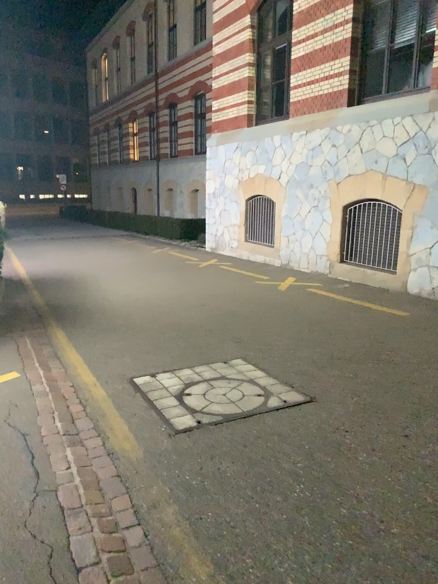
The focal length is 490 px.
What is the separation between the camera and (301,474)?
104 inches

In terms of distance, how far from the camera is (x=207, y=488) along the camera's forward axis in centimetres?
254

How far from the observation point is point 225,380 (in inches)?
155

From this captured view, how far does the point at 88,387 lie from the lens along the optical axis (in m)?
3.87

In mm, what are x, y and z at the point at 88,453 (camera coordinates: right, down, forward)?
(-752, 981, 2842)

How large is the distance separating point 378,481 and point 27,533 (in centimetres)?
174

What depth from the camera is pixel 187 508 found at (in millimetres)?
2377

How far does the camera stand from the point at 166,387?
3.82 m

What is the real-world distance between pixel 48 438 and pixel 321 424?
174cm

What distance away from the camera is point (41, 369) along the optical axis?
166 inches

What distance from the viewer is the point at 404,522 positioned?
2.26 metres

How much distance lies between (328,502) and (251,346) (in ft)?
7.87

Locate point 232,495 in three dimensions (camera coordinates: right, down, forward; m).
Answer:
(0.07, 1.06, 2.48)

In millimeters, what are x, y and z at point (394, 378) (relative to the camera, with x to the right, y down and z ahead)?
(1437, 758, 3969)

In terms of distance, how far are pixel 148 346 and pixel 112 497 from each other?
2.38 metres

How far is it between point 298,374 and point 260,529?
1939mm

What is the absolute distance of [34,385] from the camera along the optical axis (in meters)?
3.85
